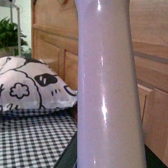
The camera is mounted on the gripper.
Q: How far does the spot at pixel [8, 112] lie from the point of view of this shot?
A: 84.2 cm
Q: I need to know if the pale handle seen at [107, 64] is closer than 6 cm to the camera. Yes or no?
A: no
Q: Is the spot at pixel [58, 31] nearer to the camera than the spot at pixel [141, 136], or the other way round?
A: the spot at pixel [141, 136]
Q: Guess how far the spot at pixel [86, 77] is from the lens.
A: 8.6 cm
